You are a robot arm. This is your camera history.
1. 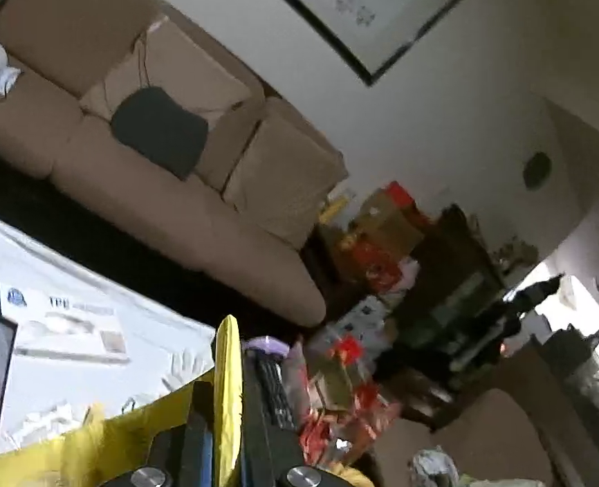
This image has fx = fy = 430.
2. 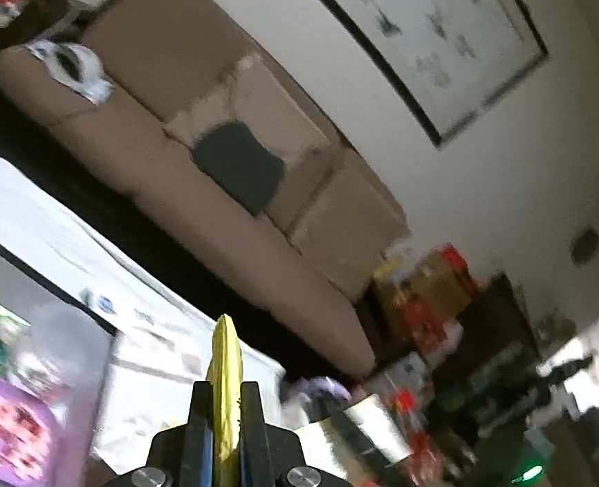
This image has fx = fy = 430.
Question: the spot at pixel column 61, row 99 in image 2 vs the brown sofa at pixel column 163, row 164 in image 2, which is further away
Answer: the brown sofa at pixel column 163, row 164 in image 2

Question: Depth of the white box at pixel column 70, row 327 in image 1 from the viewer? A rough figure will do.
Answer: around 0.7 m

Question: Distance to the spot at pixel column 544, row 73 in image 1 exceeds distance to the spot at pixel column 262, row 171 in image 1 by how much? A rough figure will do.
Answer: around 0.6 m

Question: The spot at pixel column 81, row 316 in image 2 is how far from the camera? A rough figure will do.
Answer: around 0.5 m

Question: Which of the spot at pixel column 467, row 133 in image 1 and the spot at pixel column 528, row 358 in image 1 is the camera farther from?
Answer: the spot at pixel column 467, row 133 in image 1

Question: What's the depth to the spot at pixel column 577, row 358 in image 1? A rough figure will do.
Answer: around 1.9 m

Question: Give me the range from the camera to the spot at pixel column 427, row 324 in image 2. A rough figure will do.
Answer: around 2.5 m

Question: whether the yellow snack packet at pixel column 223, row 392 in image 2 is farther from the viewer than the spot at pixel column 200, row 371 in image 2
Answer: no

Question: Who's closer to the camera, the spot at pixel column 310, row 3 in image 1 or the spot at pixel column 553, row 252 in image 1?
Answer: the spot at pixel column 310, row 3 in image 1

